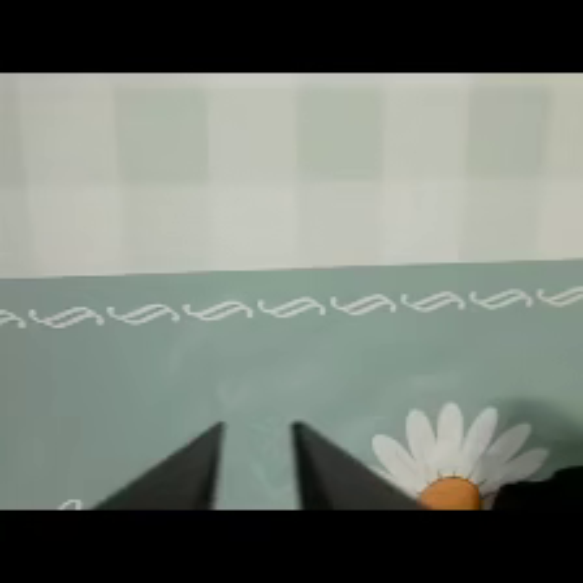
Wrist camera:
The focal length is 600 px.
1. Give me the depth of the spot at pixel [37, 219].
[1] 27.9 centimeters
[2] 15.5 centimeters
1
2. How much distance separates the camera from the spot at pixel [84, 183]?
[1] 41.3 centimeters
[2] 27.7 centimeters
2
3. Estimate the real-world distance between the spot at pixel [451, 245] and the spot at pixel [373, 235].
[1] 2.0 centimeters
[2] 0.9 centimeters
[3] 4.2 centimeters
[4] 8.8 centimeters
3
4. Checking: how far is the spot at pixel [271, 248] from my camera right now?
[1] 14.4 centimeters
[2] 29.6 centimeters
2
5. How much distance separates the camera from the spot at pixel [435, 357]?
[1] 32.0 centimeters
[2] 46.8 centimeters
1
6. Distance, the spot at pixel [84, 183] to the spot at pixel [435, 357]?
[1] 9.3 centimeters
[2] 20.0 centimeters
2
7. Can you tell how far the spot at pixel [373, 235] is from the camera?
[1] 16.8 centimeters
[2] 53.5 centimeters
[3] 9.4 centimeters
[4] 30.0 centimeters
4
